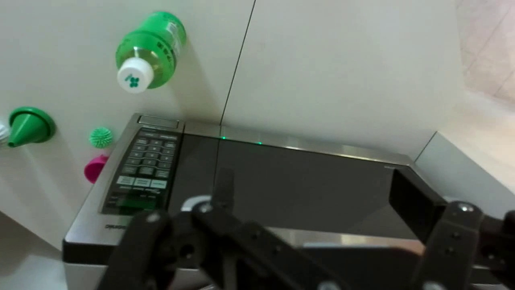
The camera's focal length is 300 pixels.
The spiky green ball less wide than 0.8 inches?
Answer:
No.
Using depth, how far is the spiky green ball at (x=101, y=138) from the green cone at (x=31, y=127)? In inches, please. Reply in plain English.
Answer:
Roughly 4.1 inches in a straight line.
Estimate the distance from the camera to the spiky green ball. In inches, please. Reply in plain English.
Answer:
20.8 inches or so.
